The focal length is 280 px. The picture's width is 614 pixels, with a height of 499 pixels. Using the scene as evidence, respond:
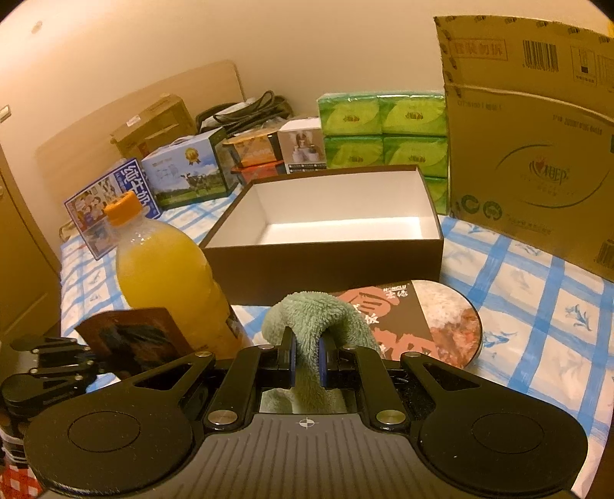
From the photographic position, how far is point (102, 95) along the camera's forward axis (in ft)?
3.588

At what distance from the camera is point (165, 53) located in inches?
48.16

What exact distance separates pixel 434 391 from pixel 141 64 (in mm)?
1905

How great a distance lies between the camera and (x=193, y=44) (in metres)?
1.304

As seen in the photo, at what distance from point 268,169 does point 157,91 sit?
1.175m

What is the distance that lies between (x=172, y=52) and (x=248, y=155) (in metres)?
1.284

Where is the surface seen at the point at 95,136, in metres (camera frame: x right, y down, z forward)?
(-1.140, -0.697, 1.135)

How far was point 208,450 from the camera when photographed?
0.045 m

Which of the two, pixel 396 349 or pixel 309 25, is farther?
pixel 309 25

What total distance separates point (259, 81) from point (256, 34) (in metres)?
0.312

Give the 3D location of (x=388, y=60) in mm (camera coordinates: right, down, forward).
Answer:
(322, -795, 878)

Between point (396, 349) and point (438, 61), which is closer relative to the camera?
point (396, 349)

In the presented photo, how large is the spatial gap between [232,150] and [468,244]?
639mm

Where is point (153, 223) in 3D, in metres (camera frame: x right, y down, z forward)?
(-0.129, -0.035, 0.218)

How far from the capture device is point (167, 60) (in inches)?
49.31

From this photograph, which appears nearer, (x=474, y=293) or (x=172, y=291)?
(x=172, y=291)

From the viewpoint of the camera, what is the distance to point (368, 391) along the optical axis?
67mm

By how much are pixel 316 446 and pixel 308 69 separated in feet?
4.920

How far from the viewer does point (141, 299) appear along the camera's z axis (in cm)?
21.7

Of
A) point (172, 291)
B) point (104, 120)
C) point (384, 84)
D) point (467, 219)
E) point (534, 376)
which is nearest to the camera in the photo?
point (172, 291)

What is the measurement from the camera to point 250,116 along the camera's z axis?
122.3 centimetres

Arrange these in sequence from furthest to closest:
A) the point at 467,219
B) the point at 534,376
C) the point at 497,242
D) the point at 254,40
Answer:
the point at 254,40 → the point at 467,219 → the point at 497,242 → the point at 534,376

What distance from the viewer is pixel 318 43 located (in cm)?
102.9
